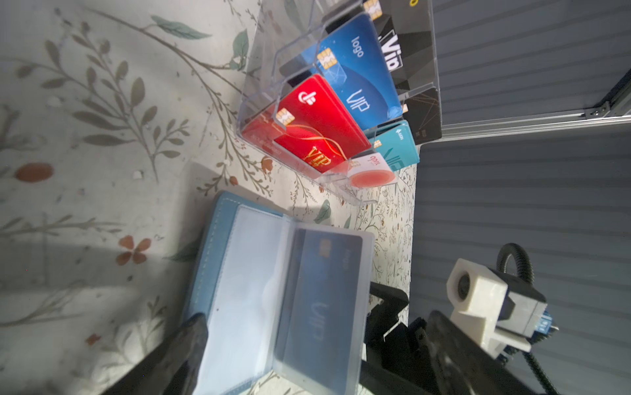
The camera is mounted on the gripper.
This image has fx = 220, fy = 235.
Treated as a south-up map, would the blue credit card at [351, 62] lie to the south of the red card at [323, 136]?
Yes.
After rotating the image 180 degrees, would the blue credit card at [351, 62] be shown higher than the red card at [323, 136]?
No.
